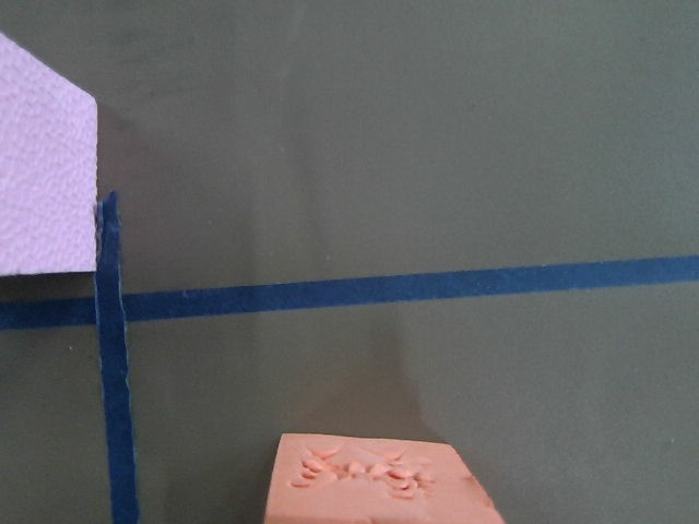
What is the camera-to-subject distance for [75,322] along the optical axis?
17.6 cm

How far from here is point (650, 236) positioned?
0.19m

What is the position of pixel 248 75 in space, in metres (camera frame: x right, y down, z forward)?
(-0.036, -0.067, 0.180)

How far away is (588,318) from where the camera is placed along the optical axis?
0.618 feet

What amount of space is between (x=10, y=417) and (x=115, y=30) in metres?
0.14

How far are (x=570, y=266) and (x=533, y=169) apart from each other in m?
0.04

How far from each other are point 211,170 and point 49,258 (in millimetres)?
60

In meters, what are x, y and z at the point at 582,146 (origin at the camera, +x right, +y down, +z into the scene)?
(0.086, -0.044, 0.188)

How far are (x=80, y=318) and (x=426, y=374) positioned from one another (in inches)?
4.87

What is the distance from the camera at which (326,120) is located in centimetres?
18.2

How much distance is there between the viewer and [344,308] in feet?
0.60

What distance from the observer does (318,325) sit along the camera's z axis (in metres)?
0.18

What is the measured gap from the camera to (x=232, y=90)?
179 mm

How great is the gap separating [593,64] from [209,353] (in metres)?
0.18

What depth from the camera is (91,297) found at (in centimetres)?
17.6

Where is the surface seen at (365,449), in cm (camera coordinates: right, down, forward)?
(0.5, 6.2, 17.1)

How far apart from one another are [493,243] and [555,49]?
0.07 metres

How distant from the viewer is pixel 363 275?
0.18 m
